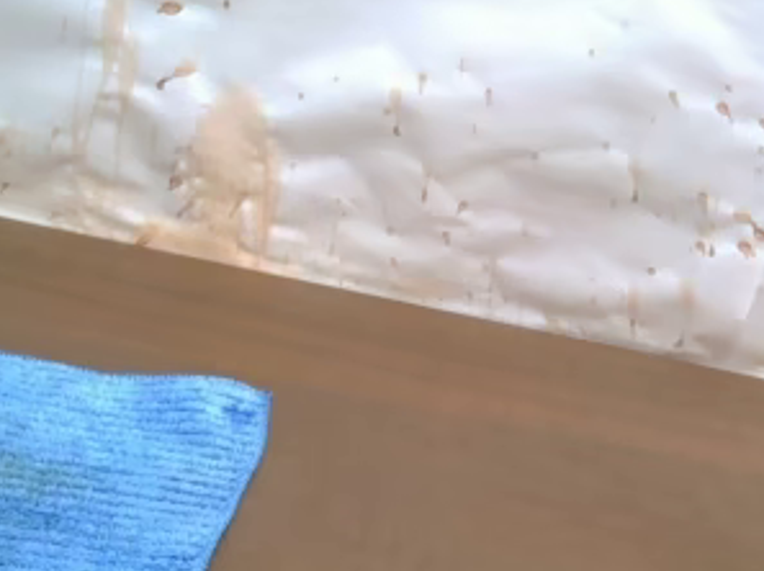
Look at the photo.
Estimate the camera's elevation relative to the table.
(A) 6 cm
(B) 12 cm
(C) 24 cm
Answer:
(C) 24 cm
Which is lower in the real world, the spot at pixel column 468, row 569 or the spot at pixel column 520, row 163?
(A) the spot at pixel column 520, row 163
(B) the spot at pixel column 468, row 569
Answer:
(B) the spot at pixel column 468, row 569
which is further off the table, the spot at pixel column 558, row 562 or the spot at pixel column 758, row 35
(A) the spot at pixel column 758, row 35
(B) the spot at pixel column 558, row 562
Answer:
(A) the spot at pixel column 758, row 35
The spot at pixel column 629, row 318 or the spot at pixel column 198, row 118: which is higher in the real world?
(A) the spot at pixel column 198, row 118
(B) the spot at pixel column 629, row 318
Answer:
(A) the spot at pixel column 198, row 118
